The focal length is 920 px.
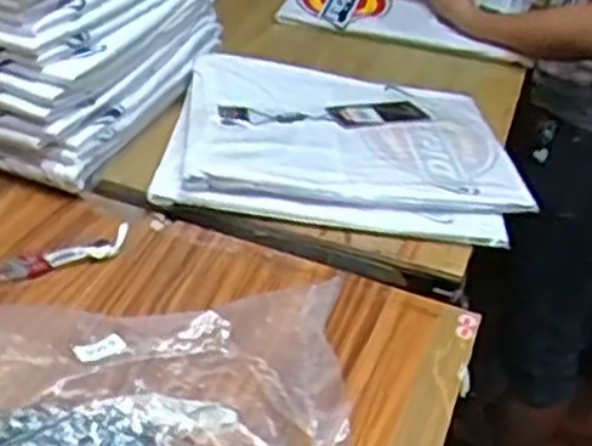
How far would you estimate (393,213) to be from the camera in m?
0.840

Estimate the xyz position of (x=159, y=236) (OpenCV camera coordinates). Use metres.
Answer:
(-0.121, 0.012, 0.812)

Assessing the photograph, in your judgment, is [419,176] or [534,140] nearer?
[419,176]

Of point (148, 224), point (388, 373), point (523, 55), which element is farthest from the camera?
point (523, 55)

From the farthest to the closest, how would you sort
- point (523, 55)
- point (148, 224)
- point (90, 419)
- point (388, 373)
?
point (523, 55) > point (148, 224) > point (388, 373) > point (90, 419)

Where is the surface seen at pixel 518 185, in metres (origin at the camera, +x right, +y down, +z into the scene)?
(0.211, -0.035, 0.877)

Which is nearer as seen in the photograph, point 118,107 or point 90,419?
point 90,419

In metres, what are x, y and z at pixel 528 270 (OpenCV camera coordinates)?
(0.341, 0.070, 1.355)

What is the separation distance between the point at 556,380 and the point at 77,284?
3.127 ft

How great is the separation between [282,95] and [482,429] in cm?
96.6

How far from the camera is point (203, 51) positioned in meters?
1.041

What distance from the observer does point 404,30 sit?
1224 millimetres

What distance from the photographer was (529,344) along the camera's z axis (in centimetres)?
141.9

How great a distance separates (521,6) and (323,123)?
613 millimetres

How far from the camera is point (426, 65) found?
4.157 ft

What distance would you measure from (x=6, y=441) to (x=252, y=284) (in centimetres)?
29.1

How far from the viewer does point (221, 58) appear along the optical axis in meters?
1.005

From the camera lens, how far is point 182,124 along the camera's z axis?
924mm

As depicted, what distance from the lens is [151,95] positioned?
939 mm

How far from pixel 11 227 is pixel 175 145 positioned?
17.6 cm

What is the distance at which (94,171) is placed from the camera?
848 millimetres

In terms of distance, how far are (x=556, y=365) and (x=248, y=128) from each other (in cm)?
77.2

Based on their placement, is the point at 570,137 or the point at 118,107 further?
the point at 570,137
